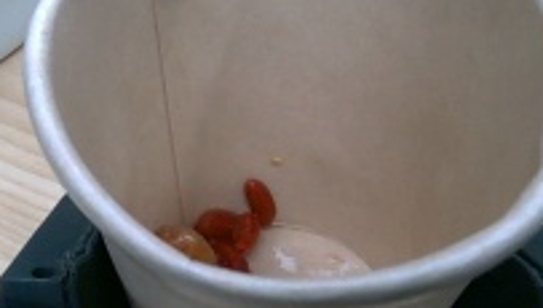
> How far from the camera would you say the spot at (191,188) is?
130 millimeters
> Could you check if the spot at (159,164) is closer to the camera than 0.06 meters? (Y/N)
N
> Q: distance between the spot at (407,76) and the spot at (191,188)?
54 millimeters
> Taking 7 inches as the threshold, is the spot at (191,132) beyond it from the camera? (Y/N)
N
